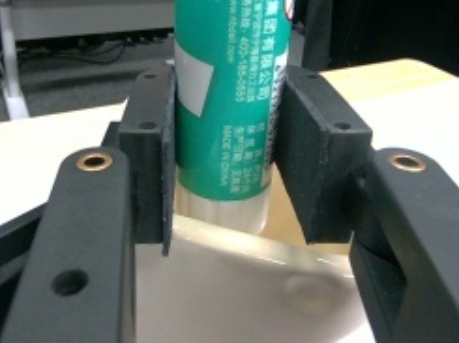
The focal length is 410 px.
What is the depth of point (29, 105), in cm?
157.7
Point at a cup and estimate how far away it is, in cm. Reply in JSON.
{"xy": [250, 287], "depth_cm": 7.7}
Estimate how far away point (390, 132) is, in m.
0.36
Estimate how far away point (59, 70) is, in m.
1.88
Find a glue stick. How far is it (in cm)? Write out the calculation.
Location: (231, 81)
Opposite edges: (175, 63), (285, 63)
Size in pixels = 285 - 175 = 110 px
True size ~ 2.6 cm
Depth = focal length * true size / size in pixels = 410 * 2.6 / 110 = 9.7 cm
